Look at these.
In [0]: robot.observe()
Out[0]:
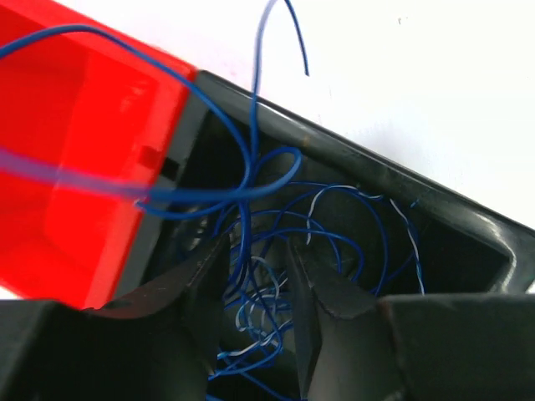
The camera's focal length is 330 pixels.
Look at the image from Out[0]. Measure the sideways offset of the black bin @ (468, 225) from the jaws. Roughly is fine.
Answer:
The lateral offset of the black bin @ (468, 225) from the gripper fingertips is 6 cm right.
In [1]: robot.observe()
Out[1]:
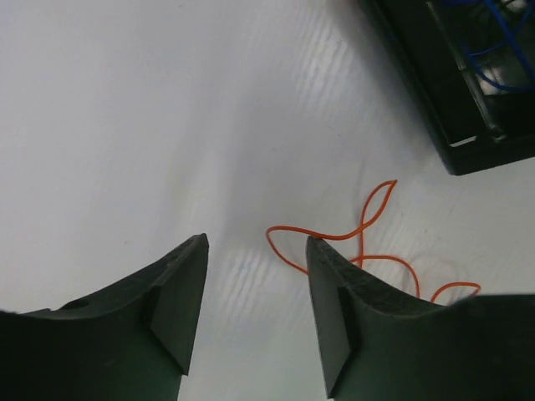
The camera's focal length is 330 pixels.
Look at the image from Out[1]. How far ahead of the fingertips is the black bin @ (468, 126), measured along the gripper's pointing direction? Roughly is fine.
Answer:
Depth-wise, along the approach, the black bin @ (468, 126) lies in front of the fingers by 4 cm.
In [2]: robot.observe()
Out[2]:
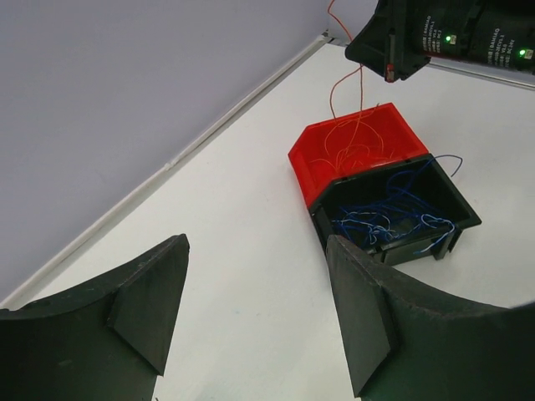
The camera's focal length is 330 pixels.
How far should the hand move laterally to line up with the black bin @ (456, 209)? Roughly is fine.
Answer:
Lining my fingers up with the black bin @ (456, 209) takes a sideways move of 24 cm right.
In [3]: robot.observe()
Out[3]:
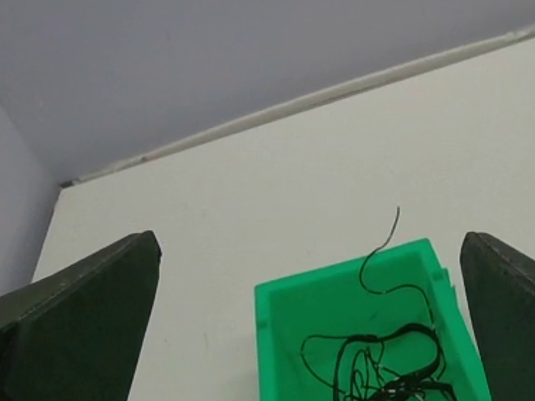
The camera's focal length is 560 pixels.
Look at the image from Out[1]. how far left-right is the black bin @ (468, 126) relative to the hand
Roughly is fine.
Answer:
Laterally, the black bin @ (468, 126) lies away from the gripper tips by 10 cm right.
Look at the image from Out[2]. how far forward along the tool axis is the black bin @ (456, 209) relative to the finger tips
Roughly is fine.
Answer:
Counting only the direction the gripper points, the black bin @ (456, 209) is ahead of the jaw tips by 17 cm.
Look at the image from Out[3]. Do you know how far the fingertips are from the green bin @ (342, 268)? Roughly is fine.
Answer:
From the end effector fingertips to the green bin @ (342, 268) it is 21 cm.
